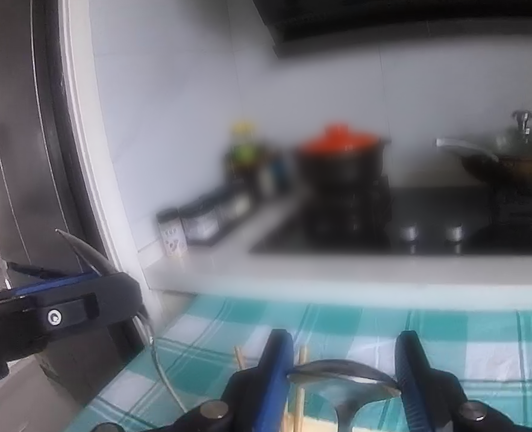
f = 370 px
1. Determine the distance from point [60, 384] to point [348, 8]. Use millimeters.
2223 millimeters
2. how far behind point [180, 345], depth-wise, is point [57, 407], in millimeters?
930 millimeters
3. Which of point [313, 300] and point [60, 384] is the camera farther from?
Point [60, 384]
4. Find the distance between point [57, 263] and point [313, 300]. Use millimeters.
798 millimeters
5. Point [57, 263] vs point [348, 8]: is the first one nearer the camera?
No
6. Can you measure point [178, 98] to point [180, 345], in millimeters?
646 millimeters
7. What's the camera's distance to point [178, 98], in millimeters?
963 millimeters
